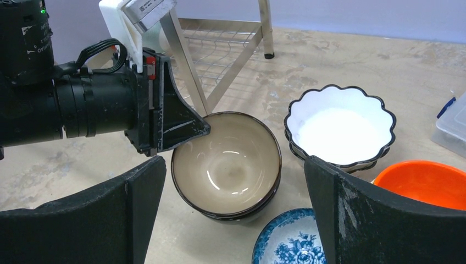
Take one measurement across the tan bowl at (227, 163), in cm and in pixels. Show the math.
Physical size ≈ 12.7 cm
Edges: (191, 206), (265, 126)
Size in pixels = √((265 − 191)² + (206 − 126)²) = 109 px
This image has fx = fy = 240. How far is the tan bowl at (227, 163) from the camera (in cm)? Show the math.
Depth = focal length × physical size ÷ size in pixels = 240 × 12.7 ÷ 109 = 28.0 cm
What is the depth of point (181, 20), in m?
0.607
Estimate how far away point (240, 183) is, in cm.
29.9
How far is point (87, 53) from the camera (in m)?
0.187
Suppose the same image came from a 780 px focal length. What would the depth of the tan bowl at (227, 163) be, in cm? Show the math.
Depth = focal length × physical size ÷ size in pixels = 780 × 12.7 ÷ 109 = 90.9 cm
